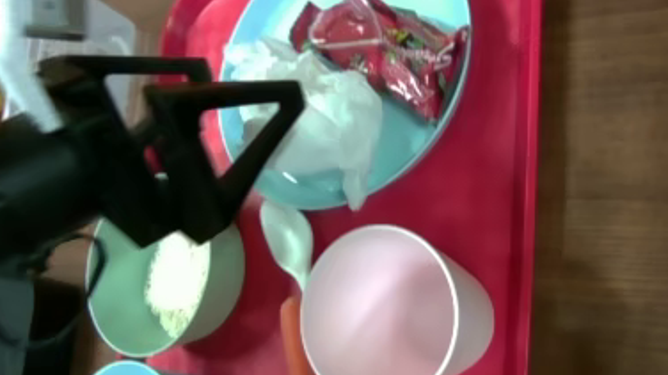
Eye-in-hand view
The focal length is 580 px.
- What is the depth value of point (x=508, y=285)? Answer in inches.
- About 11.5 inches.
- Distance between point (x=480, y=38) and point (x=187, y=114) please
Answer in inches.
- About 7.2 inches.
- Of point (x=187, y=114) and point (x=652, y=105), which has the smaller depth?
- Point (x=187, y=114).
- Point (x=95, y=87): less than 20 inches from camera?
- Yep.
